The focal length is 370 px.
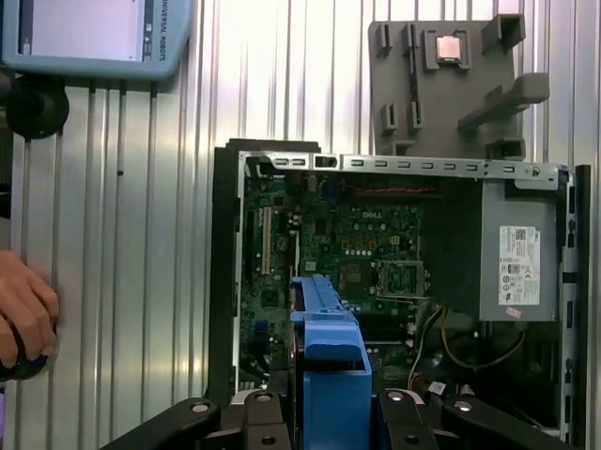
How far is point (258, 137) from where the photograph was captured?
50.8 cm

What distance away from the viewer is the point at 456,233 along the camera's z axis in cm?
41.3

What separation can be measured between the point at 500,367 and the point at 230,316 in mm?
354

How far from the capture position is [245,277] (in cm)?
48.4

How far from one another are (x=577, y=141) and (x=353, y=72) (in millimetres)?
346

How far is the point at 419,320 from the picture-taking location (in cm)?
51.0

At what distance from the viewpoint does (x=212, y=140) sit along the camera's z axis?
0.505 metres

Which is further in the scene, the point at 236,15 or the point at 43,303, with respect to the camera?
the point at 236,15

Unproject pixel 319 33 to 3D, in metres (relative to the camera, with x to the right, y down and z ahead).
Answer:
(0.029, -0.276, 0.516)

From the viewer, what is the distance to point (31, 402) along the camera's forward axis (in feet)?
1.572

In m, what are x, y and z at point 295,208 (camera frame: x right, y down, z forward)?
(-0.005, -0.029, 0.490)

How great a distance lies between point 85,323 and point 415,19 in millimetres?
621

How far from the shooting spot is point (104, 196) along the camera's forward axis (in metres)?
0.495

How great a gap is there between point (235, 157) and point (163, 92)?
0.244 meters

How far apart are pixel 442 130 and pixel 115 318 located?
0.514m

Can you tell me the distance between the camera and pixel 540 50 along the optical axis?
54.0 centimetres

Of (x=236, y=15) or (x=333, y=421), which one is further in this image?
(x=236, y=15)

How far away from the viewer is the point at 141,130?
0.499 metres

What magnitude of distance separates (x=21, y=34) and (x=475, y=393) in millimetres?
723

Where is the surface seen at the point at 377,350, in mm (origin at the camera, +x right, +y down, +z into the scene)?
(103, 158, 490)

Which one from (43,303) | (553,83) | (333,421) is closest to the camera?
(333,421)

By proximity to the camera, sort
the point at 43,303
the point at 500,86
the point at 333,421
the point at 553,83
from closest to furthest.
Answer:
1. the point at 333,421
2. the point at 43,303
3. the point at 500,86
4. the point at 553,83

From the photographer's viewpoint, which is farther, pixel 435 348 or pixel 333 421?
pixel 435 348
